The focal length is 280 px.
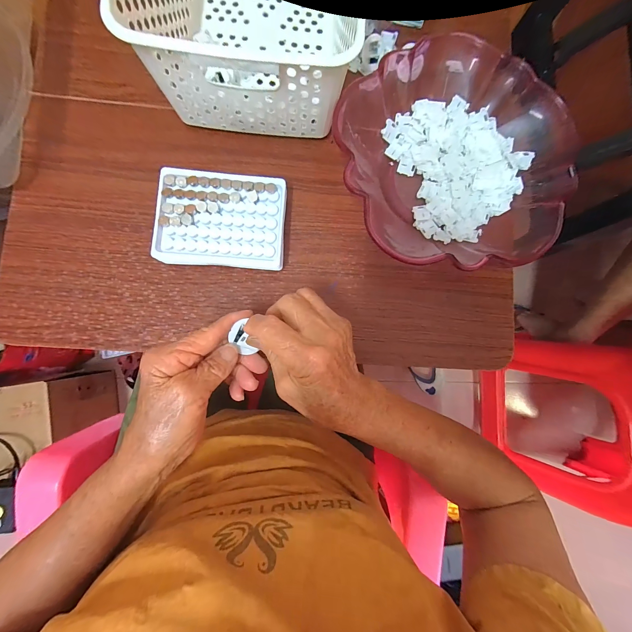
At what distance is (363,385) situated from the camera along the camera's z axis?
22.8cm

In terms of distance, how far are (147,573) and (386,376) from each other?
27.45 inches

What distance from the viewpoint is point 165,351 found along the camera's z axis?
20.8 centimetres

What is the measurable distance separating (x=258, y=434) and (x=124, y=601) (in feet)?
0.527

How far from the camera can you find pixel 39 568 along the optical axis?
20.8 centimetres

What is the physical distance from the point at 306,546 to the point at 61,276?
359 millimetres

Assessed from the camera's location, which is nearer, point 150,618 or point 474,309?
point 150,618

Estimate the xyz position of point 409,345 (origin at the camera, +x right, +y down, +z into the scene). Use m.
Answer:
(0.110, 0.035, 0.333)

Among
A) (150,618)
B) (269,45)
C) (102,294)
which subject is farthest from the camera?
(269,45)

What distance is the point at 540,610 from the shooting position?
0.580 feet

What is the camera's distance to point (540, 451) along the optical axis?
90.8cm

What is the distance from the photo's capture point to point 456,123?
0.337m

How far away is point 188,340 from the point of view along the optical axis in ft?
0.717

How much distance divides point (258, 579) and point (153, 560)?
0.073m

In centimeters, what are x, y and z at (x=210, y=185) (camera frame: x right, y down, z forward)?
(-11.2, -13.9, 30.0)

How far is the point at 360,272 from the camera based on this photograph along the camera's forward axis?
332 millimetres

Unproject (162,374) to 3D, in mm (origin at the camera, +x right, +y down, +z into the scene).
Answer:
(-109, 41, 200)

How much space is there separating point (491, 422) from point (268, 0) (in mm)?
936

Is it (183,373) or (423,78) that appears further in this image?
(423,78)

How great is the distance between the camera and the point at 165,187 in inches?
11.62

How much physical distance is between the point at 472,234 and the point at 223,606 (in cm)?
38.7

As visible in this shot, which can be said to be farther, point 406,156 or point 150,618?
point 406,156

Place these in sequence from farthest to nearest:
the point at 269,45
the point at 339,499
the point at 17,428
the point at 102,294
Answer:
the point at 17,428, the point at 269,45, the point at 102,294, the point at 339,499
